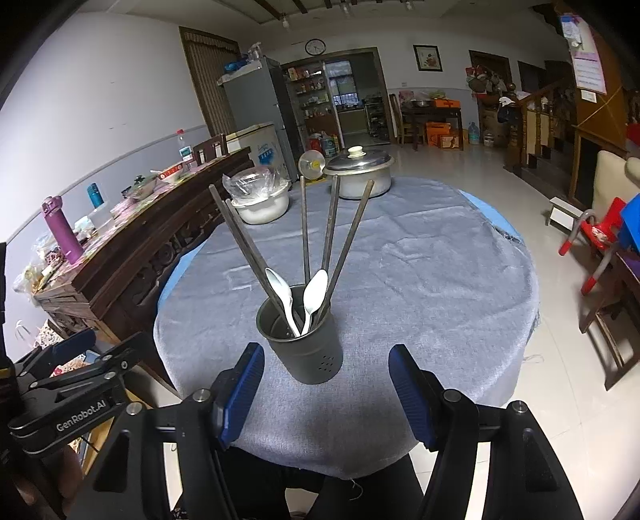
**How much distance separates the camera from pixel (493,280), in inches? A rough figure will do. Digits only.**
13

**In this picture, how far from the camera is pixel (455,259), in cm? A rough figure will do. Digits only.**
40

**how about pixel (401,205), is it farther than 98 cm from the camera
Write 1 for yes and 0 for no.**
0

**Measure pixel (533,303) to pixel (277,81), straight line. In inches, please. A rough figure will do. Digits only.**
134

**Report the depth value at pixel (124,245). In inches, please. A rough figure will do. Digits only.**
17

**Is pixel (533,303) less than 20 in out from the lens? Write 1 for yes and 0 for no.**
1

